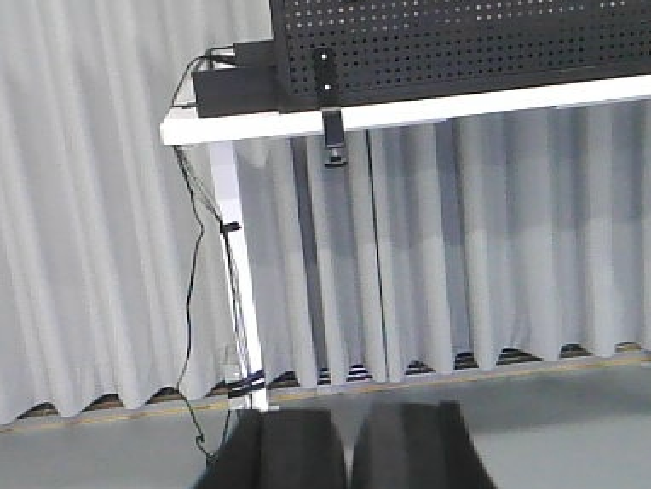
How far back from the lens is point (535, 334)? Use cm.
About 216 cm from the camera.
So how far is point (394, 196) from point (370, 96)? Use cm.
My estimate is 76 cm.
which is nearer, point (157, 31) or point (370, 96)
The nearer one is point (370, 96).
